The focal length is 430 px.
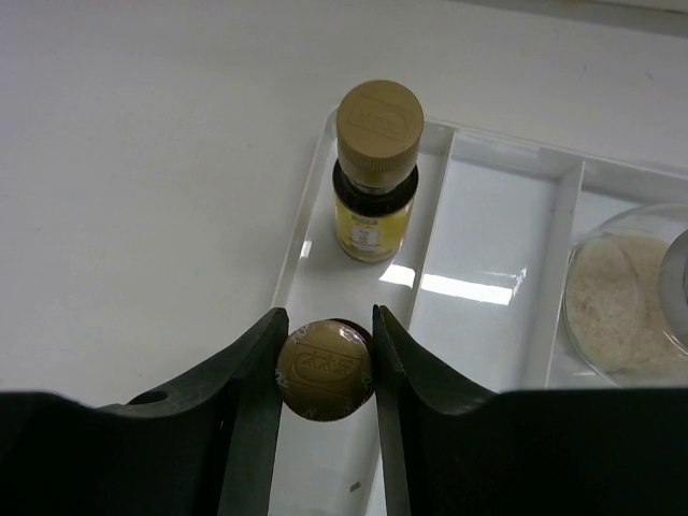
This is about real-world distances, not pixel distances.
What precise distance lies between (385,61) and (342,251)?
5.79 inches

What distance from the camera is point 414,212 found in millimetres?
287

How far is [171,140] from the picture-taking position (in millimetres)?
302

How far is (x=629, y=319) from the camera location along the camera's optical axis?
9.82 inches

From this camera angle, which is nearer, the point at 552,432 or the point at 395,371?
the point at 552,432

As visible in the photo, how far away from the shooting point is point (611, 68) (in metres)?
0.307

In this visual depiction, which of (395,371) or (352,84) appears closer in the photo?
(395,371)

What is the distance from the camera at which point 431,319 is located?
0.272 metres

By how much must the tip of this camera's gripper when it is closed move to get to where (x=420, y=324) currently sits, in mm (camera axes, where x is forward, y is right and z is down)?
(122, 53, 21)

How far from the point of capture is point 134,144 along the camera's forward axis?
0.302 m

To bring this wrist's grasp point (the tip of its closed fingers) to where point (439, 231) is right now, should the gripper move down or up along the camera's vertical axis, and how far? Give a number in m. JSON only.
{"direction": "up", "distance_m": 0.039}

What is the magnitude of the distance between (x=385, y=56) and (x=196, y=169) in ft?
0.528

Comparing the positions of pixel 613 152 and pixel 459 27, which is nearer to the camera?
pixel 613 152

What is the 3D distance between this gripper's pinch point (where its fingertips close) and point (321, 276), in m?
0.130

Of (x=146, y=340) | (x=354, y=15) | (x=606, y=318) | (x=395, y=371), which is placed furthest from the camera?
(x=354, y=15)

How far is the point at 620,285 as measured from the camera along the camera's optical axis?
0.254 meters

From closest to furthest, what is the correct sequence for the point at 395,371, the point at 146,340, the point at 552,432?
the point at 552,432
the point at 395,371
the point at 146,340

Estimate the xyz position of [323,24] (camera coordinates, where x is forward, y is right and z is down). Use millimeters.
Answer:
(319, -17, -179)

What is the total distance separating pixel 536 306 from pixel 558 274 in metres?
0.024

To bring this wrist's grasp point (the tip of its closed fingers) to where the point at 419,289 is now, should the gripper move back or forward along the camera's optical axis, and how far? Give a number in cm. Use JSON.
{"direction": "forward", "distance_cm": 11.9}

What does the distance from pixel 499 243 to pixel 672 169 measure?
13.5cm

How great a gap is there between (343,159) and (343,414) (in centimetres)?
8.3

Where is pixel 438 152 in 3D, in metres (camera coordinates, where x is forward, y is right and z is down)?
(0.293, 0.064, -0.075)

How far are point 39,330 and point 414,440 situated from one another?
11.87 inches

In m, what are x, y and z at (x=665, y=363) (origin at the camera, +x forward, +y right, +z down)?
(0.243, 0.185, 0.060)

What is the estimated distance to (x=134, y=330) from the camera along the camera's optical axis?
0.909 feet

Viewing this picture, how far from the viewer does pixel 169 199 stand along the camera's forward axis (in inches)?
11.56
